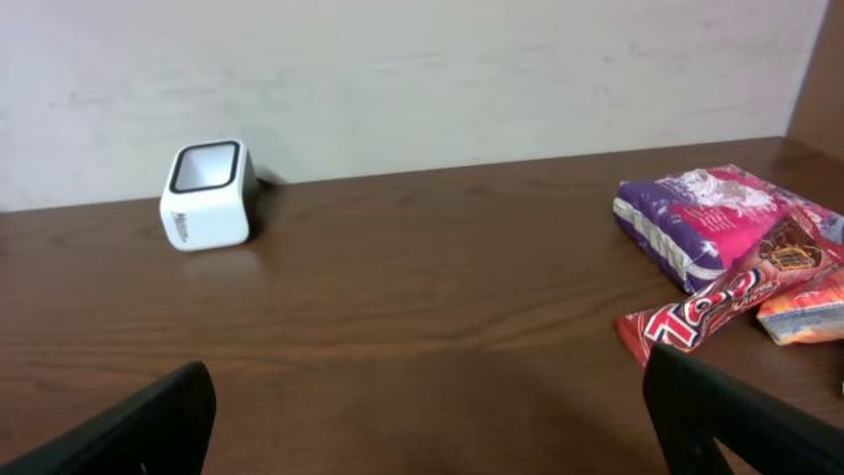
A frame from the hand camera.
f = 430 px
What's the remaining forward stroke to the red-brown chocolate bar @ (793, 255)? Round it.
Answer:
Roughly 20 cm.
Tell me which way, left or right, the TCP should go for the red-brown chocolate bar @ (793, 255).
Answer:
Confirmed: right.
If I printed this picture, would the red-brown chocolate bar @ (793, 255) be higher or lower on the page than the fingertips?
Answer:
In the picture, the red-brown chocolate bar @ (793, 255) appears higher than the fingertips.
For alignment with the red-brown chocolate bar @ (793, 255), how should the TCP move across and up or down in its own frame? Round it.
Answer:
Move the gripper 26 cm to the right and 6 cm down.
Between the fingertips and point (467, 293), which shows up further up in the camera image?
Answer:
In the camera image, point (467, 293) appears further up.
